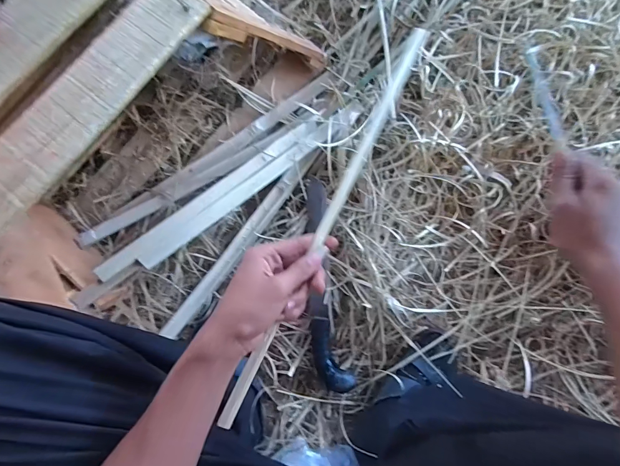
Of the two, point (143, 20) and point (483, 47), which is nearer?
point (143, 20)

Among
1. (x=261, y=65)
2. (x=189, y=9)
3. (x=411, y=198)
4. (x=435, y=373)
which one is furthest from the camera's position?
(x=261, y=65)

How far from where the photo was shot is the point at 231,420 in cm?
33.9

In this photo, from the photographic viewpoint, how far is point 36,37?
0.399 metres

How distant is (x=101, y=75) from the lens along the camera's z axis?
383 mm

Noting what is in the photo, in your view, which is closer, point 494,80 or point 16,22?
point 16,22

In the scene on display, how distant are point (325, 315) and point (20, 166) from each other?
0.458 metres

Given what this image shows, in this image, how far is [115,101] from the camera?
0.378m

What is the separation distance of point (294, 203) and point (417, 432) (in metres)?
0.427

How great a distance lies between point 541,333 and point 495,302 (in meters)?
0.085

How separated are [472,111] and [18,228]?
77.4cm

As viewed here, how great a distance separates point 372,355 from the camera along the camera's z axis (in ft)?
2.034

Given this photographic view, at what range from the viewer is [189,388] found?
310 millimetres

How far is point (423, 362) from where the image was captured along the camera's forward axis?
578 millimetres

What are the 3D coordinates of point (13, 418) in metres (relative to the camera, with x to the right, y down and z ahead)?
(-0.242, 0.152, 0.297)

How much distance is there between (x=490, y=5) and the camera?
610mm

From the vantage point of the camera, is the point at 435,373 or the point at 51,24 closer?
the point at 51,24

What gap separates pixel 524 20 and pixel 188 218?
68.0cm

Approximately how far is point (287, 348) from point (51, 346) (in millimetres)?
372

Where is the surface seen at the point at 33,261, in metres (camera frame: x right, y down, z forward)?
(-0.427, 0.044, 0.559)

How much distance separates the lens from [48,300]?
543 mm

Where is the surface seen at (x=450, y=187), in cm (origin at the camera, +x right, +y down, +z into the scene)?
(25.1, -8.1, 61.5)

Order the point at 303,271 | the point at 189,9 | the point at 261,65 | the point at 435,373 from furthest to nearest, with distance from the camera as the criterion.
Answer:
the point at 261,65
the point at 435,373
the point at 189,9
the point at 303,271
